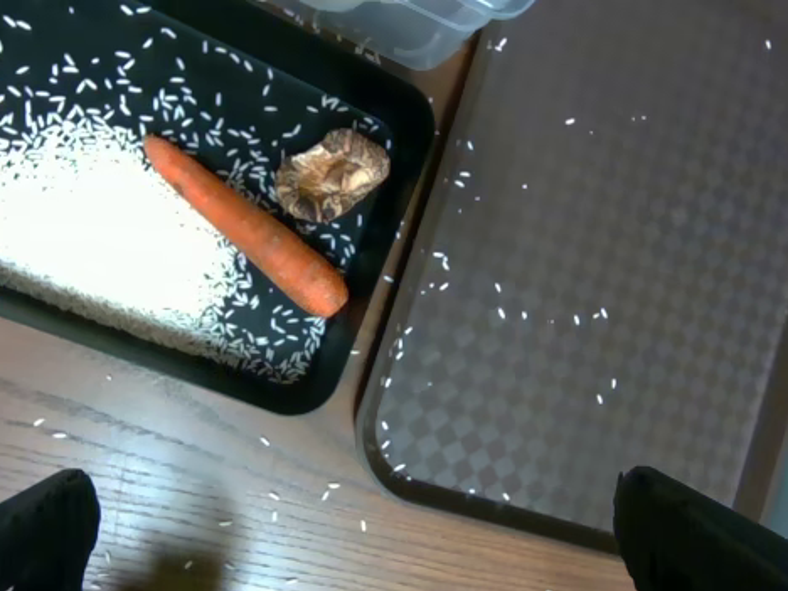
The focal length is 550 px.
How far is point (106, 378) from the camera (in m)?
0.30
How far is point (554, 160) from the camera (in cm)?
34.8
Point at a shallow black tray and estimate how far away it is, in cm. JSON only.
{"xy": [317, 58], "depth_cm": 30.0}
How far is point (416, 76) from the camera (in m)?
0.33
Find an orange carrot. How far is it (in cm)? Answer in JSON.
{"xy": [292, 263], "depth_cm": 28.8}
